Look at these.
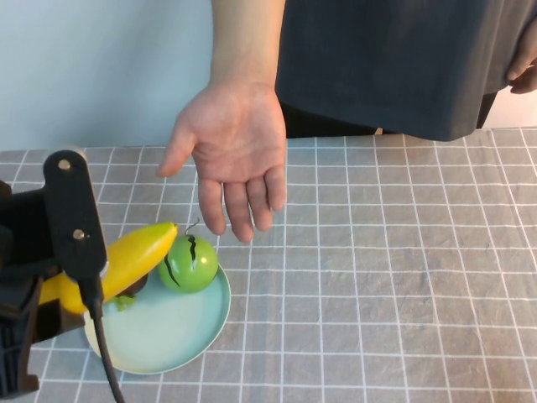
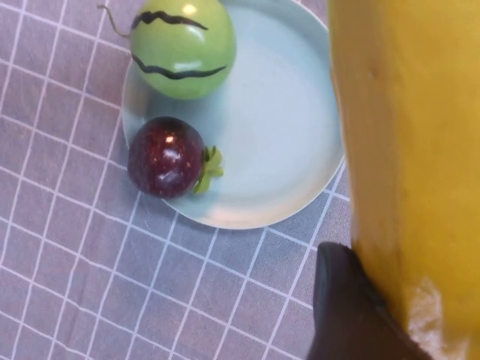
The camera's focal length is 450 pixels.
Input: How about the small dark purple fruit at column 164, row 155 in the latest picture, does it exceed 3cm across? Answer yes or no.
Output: Yes.
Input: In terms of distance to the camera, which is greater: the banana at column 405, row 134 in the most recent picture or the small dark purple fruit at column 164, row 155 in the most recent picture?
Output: small dark purple fruit
